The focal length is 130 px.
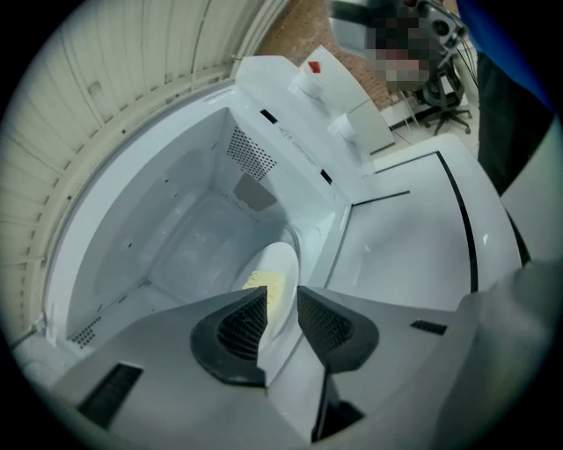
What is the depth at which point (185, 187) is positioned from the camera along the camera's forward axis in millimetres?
200

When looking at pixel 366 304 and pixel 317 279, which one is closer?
pixel 366 304

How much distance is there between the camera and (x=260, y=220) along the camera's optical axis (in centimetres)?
30.8

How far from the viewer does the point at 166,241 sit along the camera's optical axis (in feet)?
0.780

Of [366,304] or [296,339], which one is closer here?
[366,304]

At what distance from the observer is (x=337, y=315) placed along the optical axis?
60 mm

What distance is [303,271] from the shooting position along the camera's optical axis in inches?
5.54

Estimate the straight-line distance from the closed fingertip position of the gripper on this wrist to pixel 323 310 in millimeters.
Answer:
41

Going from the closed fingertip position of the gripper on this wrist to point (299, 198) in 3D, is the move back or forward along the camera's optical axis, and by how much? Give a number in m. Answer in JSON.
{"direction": "forward", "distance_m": 0.063}

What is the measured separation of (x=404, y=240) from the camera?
0.123m

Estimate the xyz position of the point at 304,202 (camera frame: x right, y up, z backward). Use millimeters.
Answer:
(30, 27, -174)

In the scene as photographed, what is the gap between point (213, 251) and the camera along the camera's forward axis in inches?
12.27

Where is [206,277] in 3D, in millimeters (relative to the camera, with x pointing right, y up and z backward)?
(-189, -136, -291)

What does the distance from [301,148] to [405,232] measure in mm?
160

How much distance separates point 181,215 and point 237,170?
0.585ft

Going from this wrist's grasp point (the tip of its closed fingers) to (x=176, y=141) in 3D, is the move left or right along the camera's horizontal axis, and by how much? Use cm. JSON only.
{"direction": "left", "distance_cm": 9.5}

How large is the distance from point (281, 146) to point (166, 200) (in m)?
0.196

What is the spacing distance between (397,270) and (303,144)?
17.3cm

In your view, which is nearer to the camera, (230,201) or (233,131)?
(233,131)

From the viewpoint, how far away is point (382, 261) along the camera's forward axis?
13.0 centimetres

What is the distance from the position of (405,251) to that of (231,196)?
1.056ft

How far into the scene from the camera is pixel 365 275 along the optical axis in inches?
5.32

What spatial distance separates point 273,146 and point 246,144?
3.9 centimetres

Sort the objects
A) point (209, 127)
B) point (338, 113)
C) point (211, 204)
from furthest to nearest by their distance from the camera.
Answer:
point (211, 204) > point (338, 113) > point (209, 127)

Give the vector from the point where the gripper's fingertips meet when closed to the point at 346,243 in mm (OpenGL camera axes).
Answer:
(84, 23, -70)

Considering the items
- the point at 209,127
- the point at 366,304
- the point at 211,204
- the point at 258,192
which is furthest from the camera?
the point at 211,204

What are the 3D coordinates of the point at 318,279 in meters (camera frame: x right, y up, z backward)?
(0.039, -0.062, -0.136)
